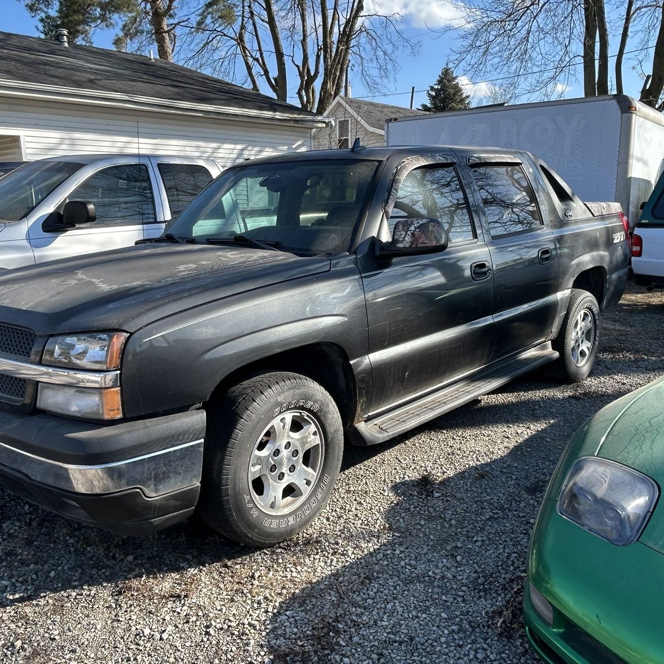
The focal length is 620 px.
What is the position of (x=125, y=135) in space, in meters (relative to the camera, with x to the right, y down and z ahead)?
(-4.21, -4.01, 12.82)

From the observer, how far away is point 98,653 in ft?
7.79

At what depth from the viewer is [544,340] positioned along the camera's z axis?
4.78 metres

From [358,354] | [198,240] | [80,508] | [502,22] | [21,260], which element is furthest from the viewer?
[502,22]

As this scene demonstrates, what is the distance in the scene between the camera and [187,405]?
257 cm

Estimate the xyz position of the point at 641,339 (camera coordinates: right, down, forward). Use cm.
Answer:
(345, 8, 691)

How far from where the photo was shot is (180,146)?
536 inches

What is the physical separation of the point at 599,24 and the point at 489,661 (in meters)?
17.9

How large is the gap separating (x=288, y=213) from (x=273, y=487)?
1.64 meters

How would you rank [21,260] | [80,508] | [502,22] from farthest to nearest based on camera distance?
[502,22] → [21,260] → [80,508]

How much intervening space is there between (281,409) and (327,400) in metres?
0.30

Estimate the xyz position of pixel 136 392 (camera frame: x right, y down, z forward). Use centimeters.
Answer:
(-76, 23, 243)

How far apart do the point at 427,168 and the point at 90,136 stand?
33.6 ft

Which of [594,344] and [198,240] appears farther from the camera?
[594,344]

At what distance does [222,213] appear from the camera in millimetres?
4015

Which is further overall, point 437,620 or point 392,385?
point 392,385

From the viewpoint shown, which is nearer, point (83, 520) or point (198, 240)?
point (83, 520)

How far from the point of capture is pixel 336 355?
3184 millimetres

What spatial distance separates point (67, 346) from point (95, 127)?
1123 centimetres

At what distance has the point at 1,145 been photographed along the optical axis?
12294 mm

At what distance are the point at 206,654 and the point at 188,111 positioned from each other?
12738 mm

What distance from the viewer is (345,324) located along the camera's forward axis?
122 inches

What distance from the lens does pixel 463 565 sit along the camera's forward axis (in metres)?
2.84
